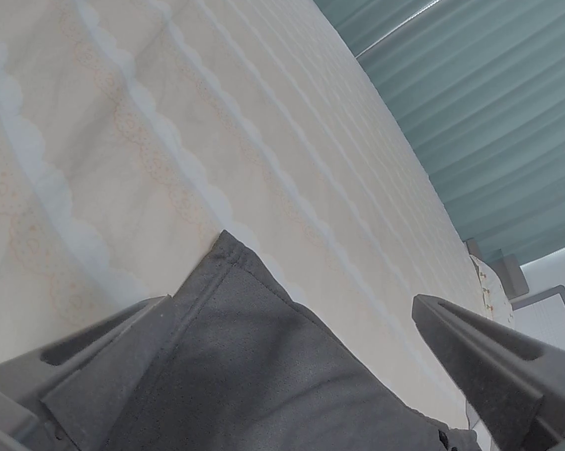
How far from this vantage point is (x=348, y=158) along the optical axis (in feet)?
1.178

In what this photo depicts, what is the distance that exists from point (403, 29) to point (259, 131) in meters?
1.324

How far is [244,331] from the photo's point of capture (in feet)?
0.459

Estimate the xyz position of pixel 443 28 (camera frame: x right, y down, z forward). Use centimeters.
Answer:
(80.0, -93.6, 89.3)

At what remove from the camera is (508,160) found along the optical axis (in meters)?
1.105

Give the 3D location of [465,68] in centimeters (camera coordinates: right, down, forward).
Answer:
(92.6, -75.1, 95.5)

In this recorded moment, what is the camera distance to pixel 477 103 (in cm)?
102.6

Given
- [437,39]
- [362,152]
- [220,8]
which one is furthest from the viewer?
[437,39]

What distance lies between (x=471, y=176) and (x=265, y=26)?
1452 millimetres

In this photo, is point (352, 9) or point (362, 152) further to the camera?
point (352, 9)

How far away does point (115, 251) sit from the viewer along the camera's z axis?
109 mm

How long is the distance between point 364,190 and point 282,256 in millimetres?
217

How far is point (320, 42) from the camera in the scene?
0.546m

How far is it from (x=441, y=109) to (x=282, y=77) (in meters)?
1.250

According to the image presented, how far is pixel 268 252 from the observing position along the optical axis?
181 mm

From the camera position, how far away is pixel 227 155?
0.183 m

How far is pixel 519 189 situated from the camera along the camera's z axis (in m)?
1.161

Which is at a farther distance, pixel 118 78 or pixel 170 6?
pixel 170 6

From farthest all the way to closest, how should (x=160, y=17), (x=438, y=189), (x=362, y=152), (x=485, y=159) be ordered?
(x=438, y=189)
(x=485, y=159)
(x=362, y=152)
(x=160, y=17)

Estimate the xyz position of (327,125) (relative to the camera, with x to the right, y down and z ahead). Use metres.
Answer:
(0.064, -0.141, 0.344)

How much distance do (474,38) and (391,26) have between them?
434mm

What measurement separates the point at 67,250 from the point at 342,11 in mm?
1536
